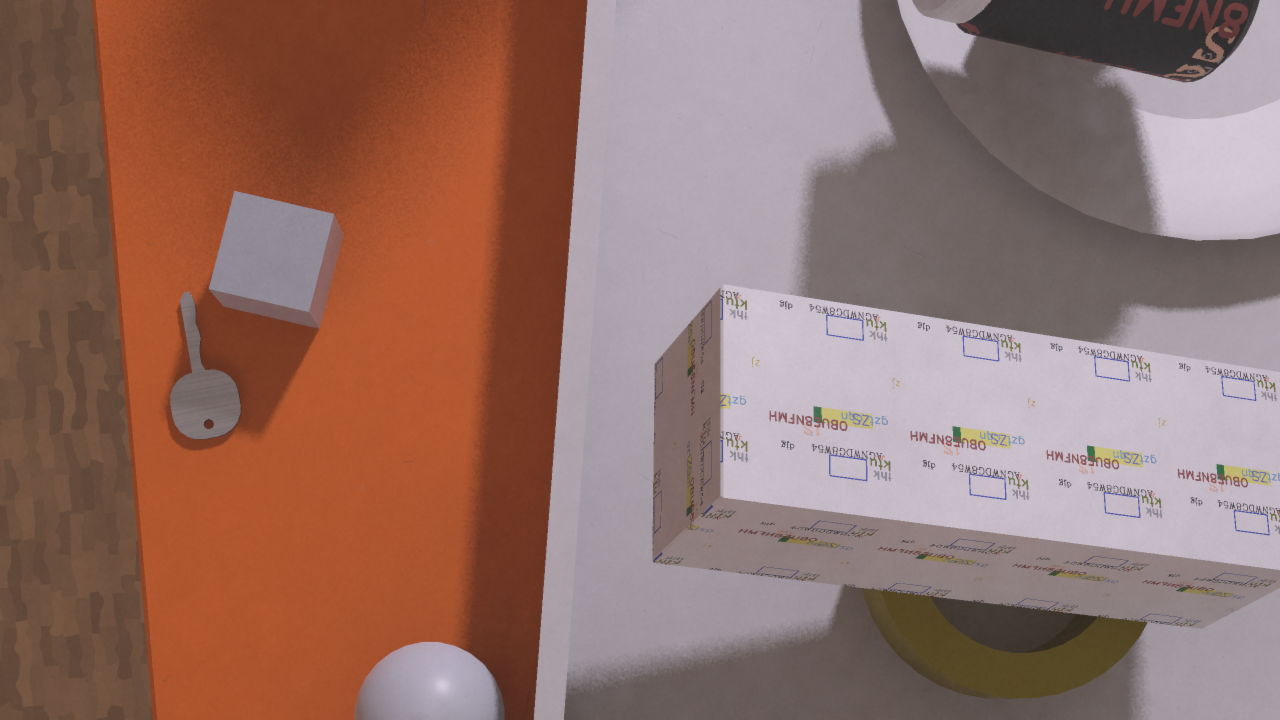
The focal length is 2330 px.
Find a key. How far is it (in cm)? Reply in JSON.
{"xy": [203, 389], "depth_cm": 92.0}
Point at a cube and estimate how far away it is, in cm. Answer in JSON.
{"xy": [276, 259], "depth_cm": 89.3}
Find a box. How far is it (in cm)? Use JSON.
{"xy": [964, 462], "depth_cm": 77.5}
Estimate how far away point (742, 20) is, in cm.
95.1
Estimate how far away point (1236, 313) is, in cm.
93.9
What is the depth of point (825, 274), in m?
0.936
